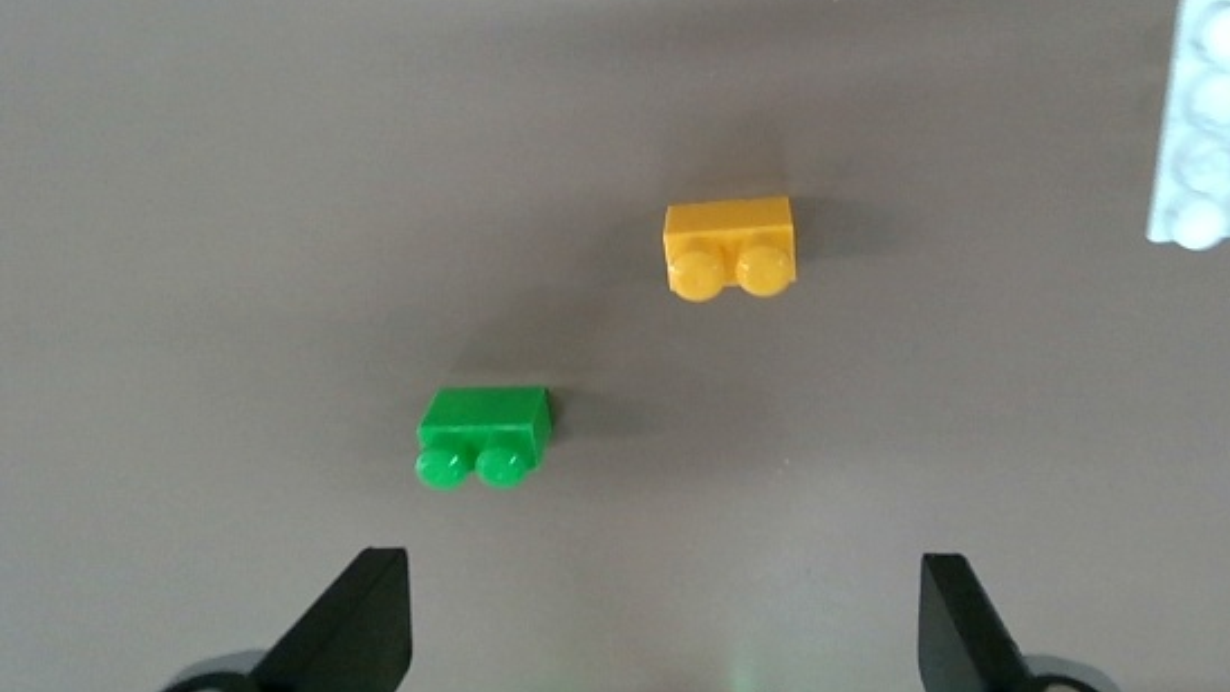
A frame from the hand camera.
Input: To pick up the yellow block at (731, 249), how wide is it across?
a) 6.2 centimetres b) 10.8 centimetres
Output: a
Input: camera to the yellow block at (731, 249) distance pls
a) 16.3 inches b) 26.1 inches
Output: a
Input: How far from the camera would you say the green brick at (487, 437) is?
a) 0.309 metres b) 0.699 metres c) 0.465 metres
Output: c
